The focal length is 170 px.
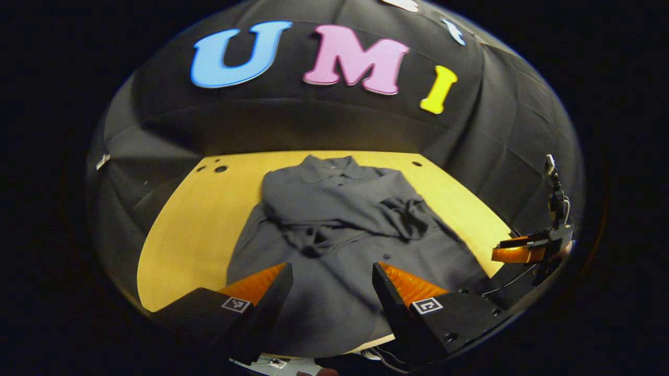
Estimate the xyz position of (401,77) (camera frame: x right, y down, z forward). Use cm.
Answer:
(25.9, -50.0, 45.8)

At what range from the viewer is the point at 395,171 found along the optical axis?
559mm

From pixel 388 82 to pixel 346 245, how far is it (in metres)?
0.63

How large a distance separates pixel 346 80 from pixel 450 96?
53.7 cm

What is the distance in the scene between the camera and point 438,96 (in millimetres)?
535

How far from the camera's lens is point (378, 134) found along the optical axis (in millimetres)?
671

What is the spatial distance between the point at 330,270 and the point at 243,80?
24.52 inches

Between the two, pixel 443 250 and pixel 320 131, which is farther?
pixel 320 131

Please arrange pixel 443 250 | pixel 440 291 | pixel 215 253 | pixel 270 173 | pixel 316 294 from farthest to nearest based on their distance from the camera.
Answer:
pixel 270 173 → pixel 443 250 → pixel 215 253 → pixel 316 294 → pixel 440 291

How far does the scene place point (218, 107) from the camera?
40.3cm

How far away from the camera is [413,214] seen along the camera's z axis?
28.7 cm

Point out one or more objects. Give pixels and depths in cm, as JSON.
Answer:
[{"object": "garment", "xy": [334, 245], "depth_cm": 27.3}, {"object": "marker", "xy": [424, 305], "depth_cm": 5.8}, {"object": "wooden table", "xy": [193, 230], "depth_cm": 27.2}, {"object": "bunched cuff", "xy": [413, 211], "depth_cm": 29.3}]

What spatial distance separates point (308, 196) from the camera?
0.35 metres

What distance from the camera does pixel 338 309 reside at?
0.616 feet

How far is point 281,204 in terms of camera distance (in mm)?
318

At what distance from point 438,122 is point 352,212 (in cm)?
74.3

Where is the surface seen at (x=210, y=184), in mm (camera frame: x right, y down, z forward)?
(-389, -27, 423)

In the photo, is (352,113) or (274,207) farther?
(352,113)
